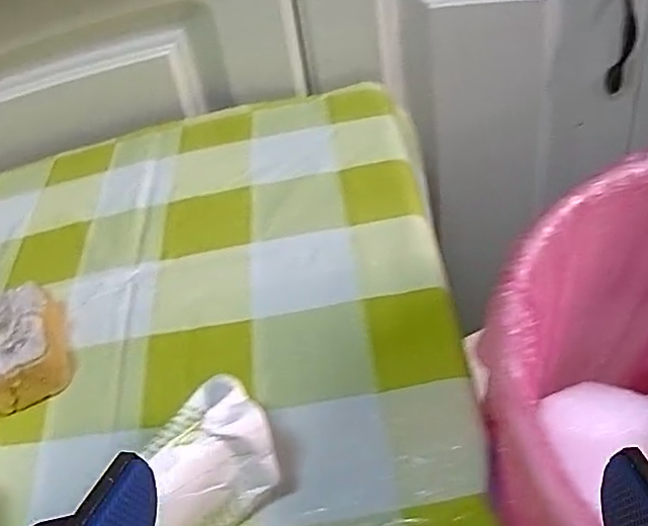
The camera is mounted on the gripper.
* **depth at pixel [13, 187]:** 0.454 m
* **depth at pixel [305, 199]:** 0.377 m
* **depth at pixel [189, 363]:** 0.299 m
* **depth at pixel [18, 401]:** 0.288 m
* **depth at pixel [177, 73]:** 0.464 m
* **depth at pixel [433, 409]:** 0.260 m
